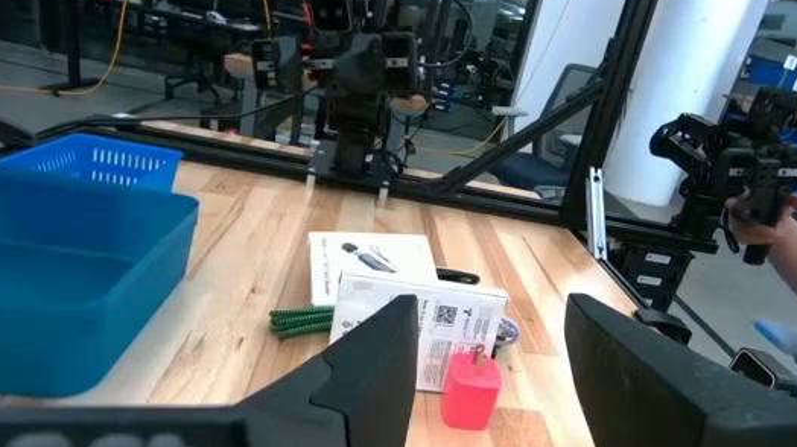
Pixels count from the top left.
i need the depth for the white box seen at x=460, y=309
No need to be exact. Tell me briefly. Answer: 33 centimeters.
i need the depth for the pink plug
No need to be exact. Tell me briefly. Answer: 32 centimeters.
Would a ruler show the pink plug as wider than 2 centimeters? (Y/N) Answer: Y
